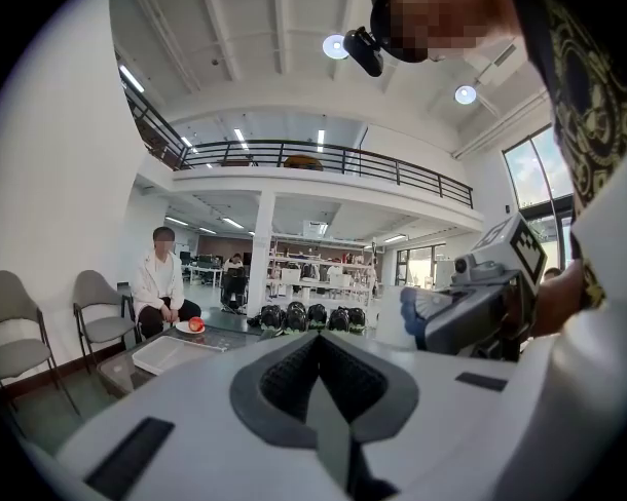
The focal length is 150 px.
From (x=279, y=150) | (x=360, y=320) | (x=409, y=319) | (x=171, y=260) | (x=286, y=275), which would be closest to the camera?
(x=409, y=319)

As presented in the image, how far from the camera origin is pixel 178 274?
48.99 inches

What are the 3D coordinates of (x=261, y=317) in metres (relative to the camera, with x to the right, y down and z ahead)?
(-0.752, 0.973, 2.066)

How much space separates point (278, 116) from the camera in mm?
4372

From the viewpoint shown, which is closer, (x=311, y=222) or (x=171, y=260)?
(x=171, y=260)

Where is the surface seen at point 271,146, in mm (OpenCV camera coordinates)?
(-990, -2483, 3217)

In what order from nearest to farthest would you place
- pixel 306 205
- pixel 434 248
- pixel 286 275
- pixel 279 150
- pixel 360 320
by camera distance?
1. pixel 360 320
2. pixel 286 275
3. pixel 279 150
4. pixel 306 205
5. pixel 434 248

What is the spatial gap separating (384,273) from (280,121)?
760.5cm

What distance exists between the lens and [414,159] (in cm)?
335.9

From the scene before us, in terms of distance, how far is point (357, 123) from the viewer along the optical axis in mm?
4242

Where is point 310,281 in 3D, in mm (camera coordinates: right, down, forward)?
(-49, 590, 2858)

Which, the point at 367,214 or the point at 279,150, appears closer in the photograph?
the point at 279,150

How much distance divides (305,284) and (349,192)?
1927mm

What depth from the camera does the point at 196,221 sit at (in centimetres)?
544.5

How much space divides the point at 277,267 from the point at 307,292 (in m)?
0.844

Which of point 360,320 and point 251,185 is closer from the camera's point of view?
point 360,320

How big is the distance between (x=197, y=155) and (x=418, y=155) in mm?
5881

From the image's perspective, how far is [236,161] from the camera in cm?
299.8

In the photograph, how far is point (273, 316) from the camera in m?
2.018

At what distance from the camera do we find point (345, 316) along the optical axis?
2199mm

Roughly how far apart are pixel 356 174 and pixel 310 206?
4.558 feet

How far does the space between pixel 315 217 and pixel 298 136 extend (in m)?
3.547

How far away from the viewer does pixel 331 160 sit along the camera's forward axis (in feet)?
10.067
